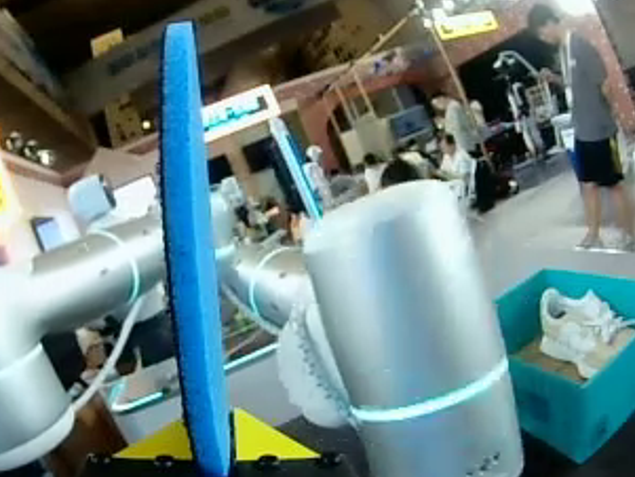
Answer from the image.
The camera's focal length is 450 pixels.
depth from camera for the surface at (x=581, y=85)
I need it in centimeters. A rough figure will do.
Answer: 238 centimeters.
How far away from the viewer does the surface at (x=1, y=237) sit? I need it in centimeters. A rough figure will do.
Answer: 406 centimeters.
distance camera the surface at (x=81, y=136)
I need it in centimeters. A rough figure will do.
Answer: 612 centimeters.
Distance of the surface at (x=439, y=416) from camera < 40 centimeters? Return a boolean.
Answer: True
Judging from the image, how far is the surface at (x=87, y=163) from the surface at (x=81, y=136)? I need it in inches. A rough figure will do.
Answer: 19 inches.
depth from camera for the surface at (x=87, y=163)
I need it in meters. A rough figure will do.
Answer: 6.38 meters.
